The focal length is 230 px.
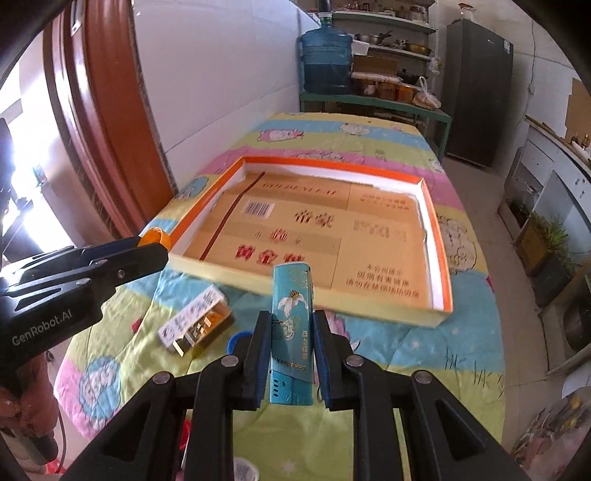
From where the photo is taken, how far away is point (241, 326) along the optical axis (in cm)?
19.7

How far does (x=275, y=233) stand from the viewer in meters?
0.27

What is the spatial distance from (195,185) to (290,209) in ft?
0.67

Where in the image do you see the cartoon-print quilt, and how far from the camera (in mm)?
(406,355), 168 mm

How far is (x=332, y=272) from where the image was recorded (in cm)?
22.8

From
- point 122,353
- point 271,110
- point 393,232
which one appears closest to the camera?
point 122,353

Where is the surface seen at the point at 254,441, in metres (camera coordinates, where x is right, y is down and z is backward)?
(-0.030, 0.139, -0.130)

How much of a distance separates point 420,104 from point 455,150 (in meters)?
1.16

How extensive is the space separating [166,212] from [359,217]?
29.3 centimetres

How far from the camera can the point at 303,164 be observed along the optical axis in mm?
340

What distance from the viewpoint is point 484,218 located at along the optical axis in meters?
1.07

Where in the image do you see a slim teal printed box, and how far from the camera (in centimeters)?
[291,318], 11.6 centimeters

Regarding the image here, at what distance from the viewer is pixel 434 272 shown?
0.691ft

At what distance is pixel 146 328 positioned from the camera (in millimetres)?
194

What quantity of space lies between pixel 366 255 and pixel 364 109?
1.87 metres

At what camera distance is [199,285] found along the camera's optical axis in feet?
0.74

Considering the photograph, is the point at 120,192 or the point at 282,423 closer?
the point at 282,423

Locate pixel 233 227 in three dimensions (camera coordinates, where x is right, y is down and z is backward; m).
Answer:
(-0.075, -0.039, -0.275)

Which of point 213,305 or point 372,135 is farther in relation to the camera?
point 372,135
